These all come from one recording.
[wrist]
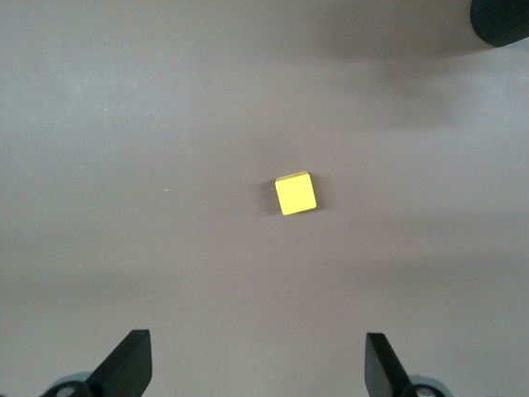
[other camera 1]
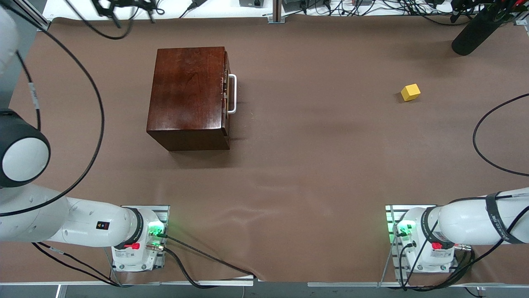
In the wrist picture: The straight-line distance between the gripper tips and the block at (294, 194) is 35.9 cm.
